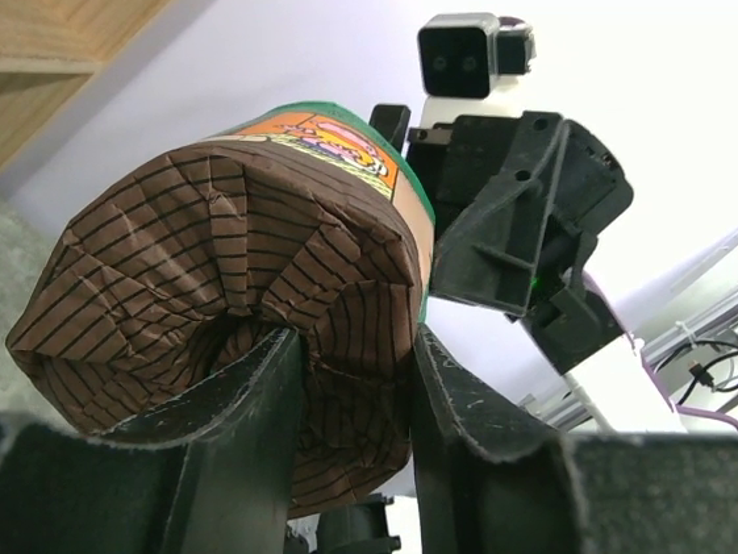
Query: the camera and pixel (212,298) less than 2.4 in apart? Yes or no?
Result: no
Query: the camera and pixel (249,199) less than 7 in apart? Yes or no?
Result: yes
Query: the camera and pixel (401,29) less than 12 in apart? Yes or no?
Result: no
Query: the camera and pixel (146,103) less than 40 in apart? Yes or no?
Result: yes
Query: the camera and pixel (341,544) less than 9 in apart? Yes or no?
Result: no
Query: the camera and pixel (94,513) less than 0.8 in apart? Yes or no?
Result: no
